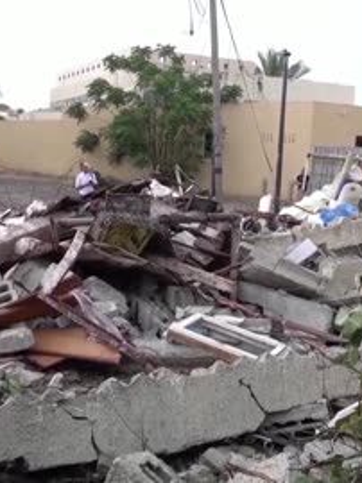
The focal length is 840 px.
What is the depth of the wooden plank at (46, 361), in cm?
605.5
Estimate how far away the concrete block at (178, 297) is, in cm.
773.8
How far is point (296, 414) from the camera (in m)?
5.053
